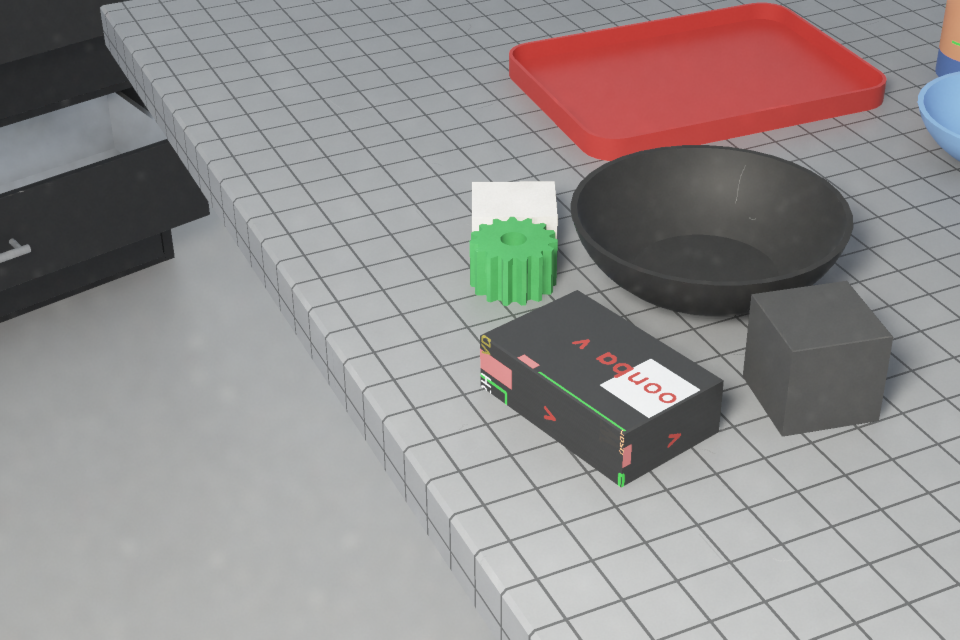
Is the block at [816, 357] further back in the scene than the tray at [693, 79]?
No
Is the point at [639, 445] further back in the scene than the gear at [513, 261]?
No
Is the box at [601, 386] further back in the scene than the point at [247, 587]?
No
Is the point at [560, 309] further back in the scene than the point at [184, 137]?
No
From where this photo was taken, how far away is the point at [441, 192]? Report lengths in centimeters. Digits only.
79.4
